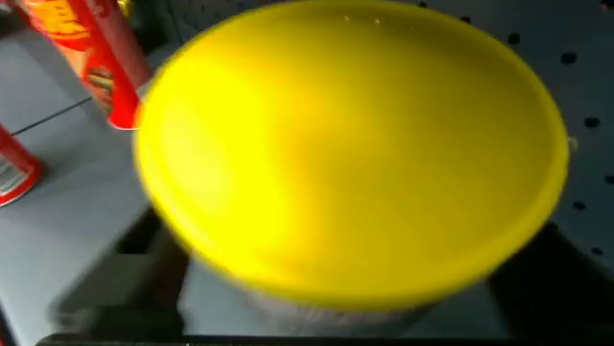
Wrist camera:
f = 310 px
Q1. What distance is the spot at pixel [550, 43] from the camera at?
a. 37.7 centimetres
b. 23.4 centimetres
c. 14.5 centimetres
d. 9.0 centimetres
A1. c

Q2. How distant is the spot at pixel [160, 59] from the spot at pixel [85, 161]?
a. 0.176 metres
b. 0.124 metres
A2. a

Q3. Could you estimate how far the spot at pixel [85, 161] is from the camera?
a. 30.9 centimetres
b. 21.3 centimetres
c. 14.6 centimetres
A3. a

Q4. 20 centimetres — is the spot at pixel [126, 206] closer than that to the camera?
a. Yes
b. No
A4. b

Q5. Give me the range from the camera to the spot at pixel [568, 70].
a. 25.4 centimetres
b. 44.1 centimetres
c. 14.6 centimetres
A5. c

